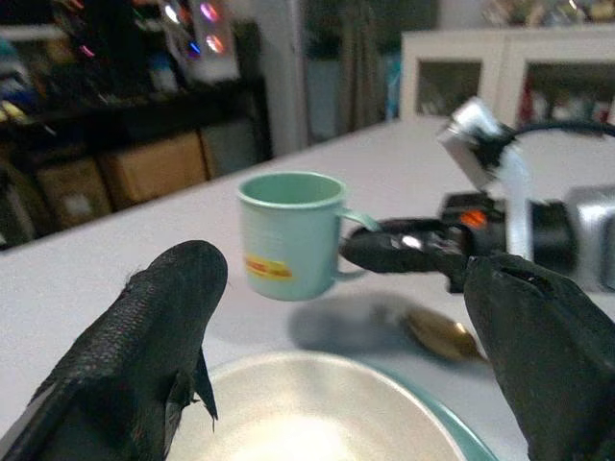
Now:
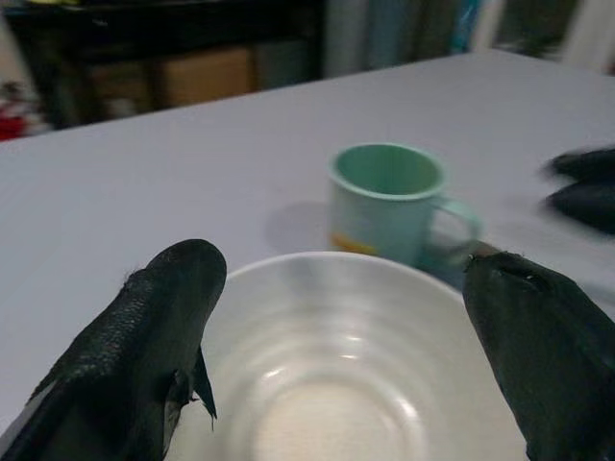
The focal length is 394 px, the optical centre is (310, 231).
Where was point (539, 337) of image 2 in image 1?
on the gripper
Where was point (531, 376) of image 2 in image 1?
on the gripper
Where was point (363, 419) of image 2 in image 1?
out of view
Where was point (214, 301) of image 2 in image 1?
on the gripper
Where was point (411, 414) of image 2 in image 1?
out of view
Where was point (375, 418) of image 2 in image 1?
out of view
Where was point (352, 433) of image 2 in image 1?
out of view
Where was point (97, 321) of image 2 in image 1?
on the gripper
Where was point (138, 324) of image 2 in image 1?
on the gripper
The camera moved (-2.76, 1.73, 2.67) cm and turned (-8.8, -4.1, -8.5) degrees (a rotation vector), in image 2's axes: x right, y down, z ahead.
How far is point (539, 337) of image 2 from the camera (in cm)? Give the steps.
In image 1: it moves with the camera, so can't triangulate
Depth ~ 7.2 cm
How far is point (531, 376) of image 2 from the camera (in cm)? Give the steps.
In image 1: it moves with the camera, so can't triangulate
Depth ~ 7.4 cm
